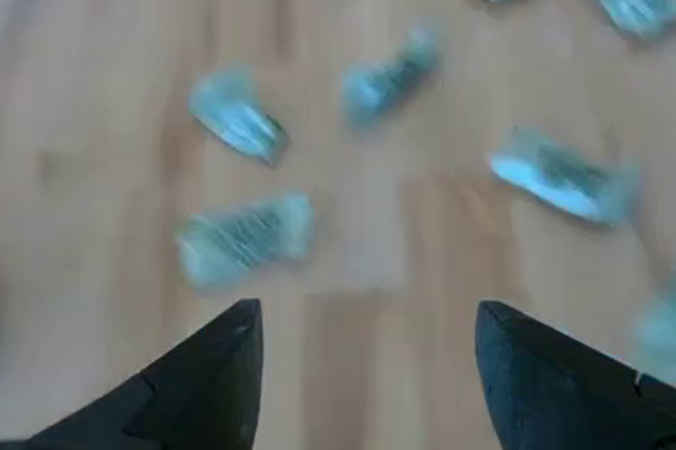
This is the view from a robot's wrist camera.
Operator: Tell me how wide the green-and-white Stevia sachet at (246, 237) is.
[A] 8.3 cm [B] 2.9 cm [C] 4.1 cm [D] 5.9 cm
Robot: B
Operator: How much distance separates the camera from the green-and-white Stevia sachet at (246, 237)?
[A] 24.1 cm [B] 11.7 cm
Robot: A
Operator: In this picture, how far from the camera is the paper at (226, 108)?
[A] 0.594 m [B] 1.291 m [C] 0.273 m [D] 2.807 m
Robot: C
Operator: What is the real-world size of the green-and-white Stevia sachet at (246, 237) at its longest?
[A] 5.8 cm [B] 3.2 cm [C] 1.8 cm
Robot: A
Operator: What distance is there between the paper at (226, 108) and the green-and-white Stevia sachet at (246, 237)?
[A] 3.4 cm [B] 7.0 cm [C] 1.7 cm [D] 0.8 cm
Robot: B
